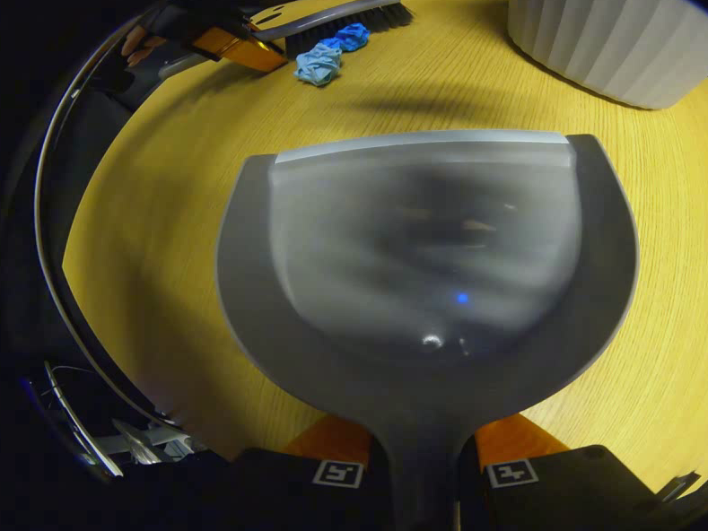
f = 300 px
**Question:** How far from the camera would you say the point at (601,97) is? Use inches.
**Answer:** 5.0

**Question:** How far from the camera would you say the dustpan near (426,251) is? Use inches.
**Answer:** 5.7

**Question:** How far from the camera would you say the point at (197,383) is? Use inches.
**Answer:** 6.9

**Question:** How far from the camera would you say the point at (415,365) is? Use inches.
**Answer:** 5.4

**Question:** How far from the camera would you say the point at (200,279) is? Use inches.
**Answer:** 7.3

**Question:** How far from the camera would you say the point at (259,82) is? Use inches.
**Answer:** 8.7

